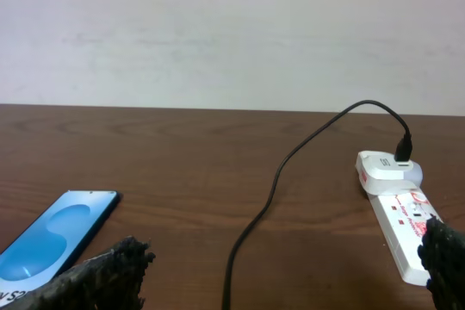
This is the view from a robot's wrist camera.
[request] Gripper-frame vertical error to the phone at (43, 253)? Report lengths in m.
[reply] It's 0.135m down.
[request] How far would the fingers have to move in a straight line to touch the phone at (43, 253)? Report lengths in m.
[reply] The phone at (43, 253) is 0.301m away.
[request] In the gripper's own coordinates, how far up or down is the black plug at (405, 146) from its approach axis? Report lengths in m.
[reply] It's 0.061m down.
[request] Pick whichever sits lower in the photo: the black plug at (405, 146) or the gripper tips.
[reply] In the photo, the gripper tips appear lower than the black plug at (405, 146).
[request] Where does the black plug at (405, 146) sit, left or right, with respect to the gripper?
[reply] right
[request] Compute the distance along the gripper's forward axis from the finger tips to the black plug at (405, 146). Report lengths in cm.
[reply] Approx. 23.8cm.
